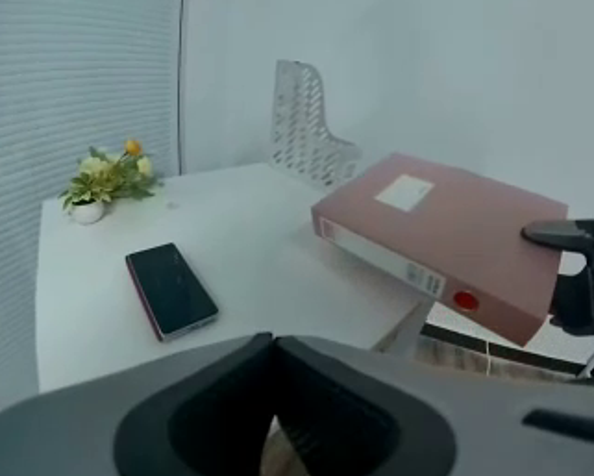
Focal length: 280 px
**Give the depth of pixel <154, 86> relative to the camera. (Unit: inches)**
30.3 inches.

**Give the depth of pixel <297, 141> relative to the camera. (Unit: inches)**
28.2 inches.

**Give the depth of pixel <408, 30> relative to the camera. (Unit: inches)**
30.0 inches.

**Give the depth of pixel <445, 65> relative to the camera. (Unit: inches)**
30.5 inches.

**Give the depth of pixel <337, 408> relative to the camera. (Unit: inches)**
3.0 inches.

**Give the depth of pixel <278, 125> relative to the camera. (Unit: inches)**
29.6 inches.

